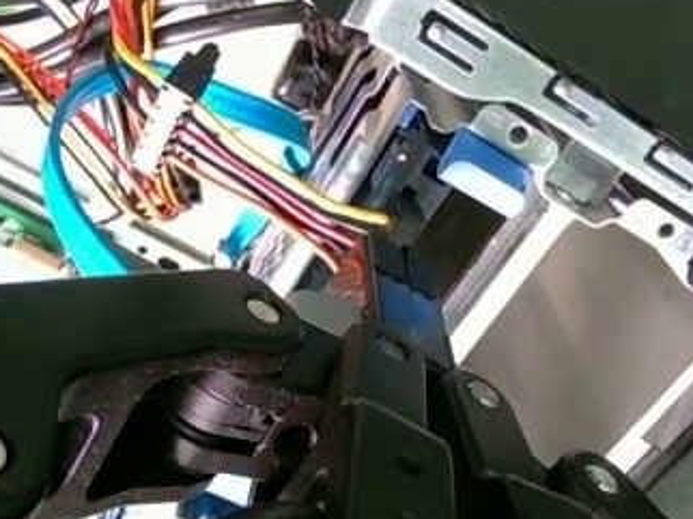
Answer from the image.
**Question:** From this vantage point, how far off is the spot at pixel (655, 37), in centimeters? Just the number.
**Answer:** 14.0

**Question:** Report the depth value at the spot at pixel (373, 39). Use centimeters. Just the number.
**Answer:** 14.5

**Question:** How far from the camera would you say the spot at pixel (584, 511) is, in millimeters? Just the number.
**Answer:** 100

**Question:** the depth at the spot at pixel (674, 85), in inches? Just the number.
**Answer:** 5.6

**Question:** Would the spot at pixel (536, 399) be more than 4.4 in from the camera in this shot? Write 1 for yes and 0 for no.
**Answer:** 1

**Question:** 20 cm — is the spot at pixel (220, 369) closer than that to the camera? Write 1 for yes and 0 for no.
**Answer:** 1

